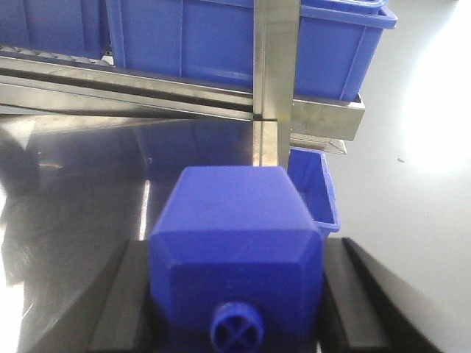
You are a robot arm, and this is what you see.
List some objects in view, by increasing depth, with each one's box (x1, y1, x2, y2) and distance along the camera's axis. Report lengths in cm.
blue plastic bin: [107, 0, 397, 101]; 62.9 cm
metal shelf rack: [0, 0, 365, 166]; 64.2 cm
blue plastic bin: [0, 0, 109, 59]; 68.6 cm
blue plastic bin: [288, 148, 340, 238]; 132.6 cm

